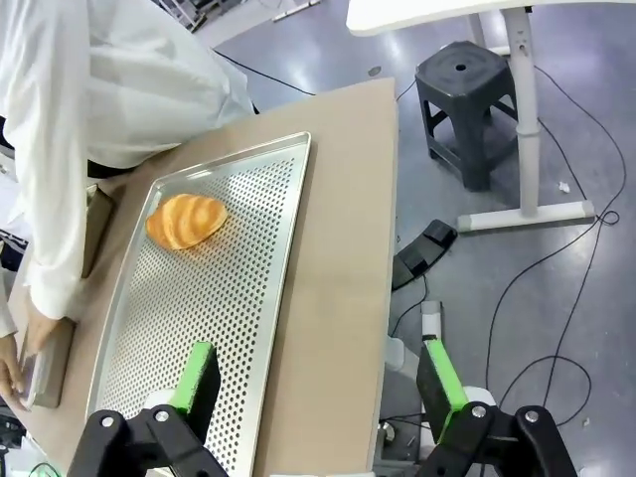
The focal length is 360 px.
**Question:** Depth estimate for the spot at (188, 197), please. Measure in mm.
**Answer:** 428

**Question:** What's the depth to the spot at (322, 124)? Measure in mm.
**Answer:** 436

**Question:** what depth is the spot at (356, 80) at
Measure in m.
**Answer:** 1.908

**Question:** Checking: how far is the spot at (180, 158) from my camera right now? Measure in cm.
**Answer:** 57.1

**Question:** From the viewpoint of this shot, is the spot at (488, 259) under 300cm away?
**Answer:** yes

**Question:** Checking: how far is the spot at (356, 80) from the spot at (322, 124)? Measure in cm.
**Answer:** 168.5

